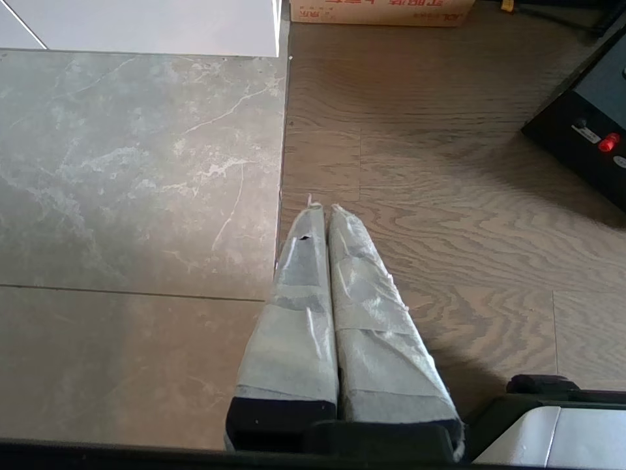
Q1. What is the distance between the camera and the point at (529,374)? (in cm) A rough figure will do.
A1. 66 cm

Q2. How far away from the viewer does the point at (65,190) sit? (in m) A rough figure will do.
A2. 0.68 m

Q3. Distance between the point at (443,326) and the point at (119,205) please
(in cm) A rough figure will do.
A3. 55 cm

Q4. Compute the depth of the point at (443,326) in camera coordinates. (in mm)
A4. 674 mm

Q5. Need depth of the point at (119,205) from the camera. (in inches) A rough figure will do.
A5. 27 in

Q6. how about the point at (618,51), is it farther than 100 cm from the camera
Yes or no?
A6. No

